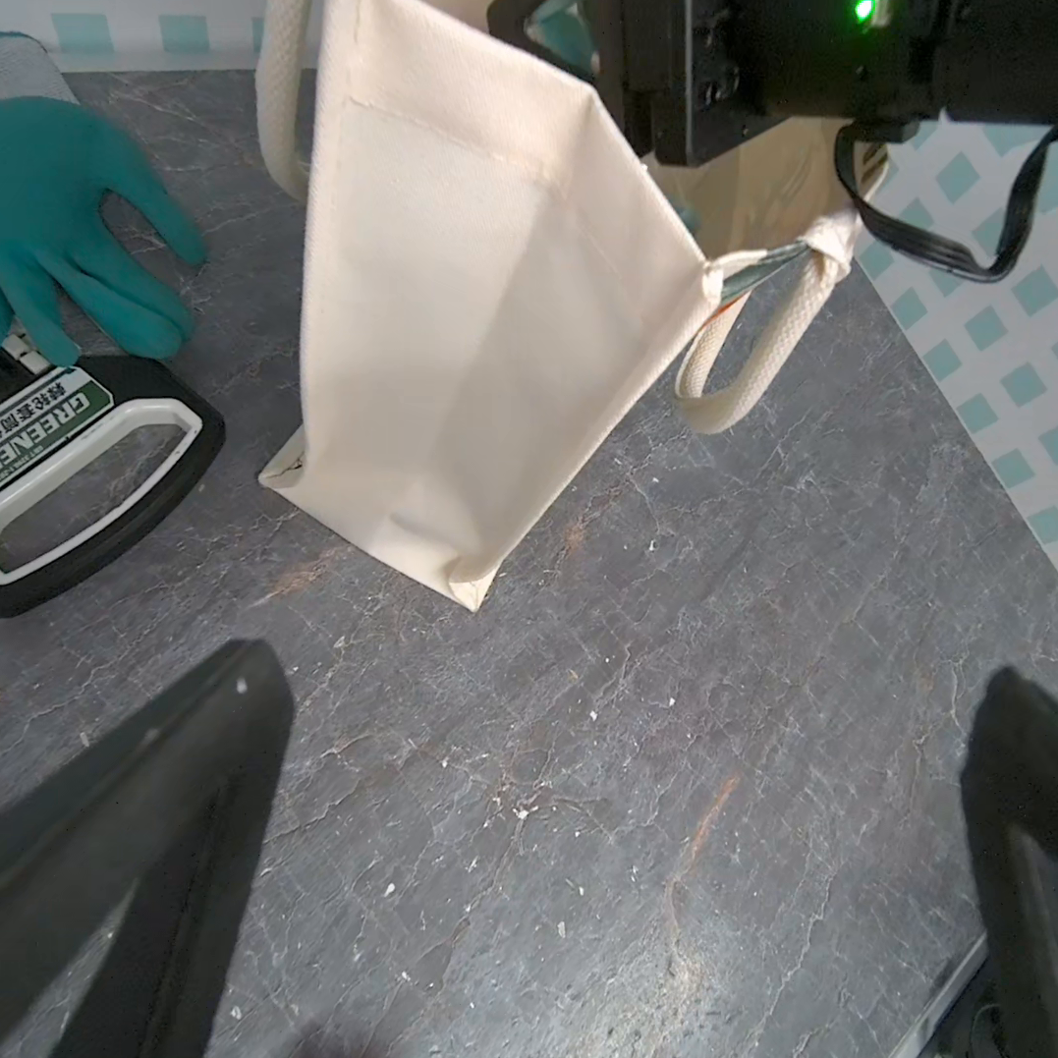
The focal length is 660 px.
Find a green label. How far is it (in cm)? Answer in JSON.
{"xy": [46, 416], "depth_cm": 30.2}
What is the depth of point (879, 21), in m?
0.162
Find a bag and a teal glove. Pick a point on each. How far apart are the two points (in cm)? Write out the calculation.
Bag: pixel (512, 281), depth ≈ 19.2 cm
Teal glove: pixel (21, 166), depth ≈ 31.4 cm
Gap in the image plane ≈ 26.2 cm
Depth gap = 31.4 - 19.2 = 12.2 cm
Total distance = √(gap in the image plane² + depth gap²) = √(26.2² + 12.2²) = 28.9 cm
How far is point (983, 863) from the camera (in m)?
0.088
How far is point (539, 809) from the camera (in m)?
0.357
